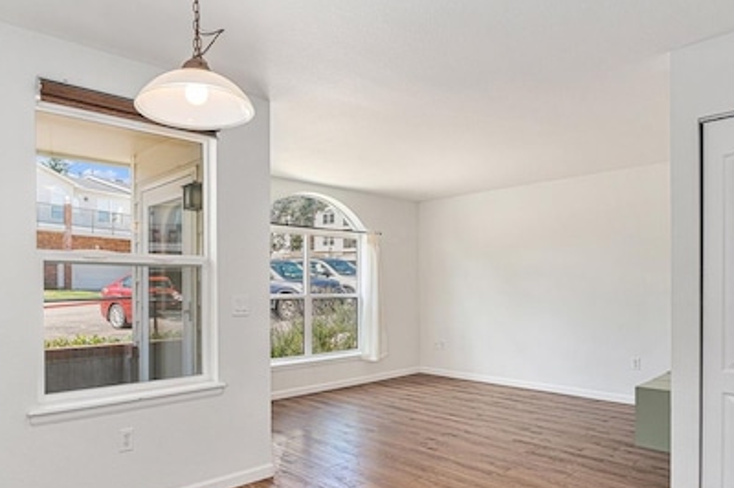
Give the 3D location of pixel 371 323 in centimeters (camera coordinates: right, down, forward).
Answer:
(4, 107, 702)

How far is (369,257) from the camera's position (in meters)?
7.07

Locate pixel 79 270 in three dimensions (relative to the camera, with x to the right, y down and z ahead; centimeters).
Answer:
(-157, 15, 277)

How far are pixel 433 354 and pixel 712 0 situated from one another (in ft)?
18.8

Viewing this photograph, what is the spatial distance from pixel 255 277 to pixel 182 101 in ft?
5.16

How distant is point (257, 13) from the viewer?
101 inches

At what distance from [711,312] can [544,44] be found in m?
1.64

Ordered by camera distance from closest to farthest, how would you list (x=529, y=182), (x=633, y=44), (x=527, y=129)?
(x=633, y=44) < (x=527, y=129) < (x=529, y=182)

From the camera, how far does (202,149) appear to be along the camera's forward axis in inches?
132

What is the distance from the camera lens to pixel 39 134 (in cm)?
268

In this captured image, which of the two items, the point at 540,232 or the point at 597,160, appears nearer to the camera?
the point at 597,160

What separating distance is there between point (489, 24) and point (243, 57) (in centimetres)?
130

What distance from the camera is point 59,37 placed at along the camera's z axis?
2.71 meters

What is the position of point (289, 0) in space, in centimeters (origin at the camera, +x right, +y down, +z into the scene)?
(-36, -108, 246)

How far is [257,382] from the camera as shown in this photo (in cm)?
344

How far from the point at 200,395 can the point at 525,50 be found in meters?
2.70

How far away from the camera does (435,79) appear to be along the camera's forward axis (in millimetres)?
3440

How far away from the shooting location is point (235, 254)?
3383 mm

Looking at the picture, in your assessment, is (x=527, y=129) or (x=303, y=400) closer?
(x=527, y=129)

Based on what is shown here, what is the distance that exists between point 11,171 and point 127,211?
0.63 metres

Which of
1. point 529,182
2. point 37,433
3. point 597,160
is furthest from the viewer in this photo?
point 529,182

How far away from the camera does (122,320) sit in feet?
9.72

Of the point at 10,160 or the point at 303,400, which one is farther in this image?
the point at 303,400
